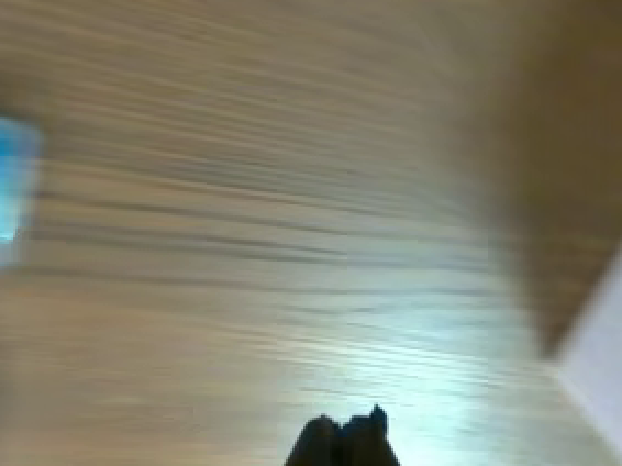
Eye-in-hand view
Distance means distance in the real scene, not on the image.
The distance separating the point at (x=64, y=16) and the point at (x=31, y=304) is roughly three inches.
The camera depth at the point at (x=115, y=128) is seven inches.
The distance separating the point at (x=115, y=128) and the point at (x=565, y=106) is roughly five inches.
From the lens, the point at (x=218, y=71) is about seven inches away.
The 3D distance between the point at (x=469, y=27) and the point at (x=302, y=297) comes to three inches.
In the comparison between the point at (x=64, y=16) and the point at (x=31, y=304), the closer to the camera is the point at (x=64, y=16).
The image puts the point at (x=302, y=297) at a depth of eight inches.
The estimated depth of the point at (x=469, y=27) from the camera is seven inches.
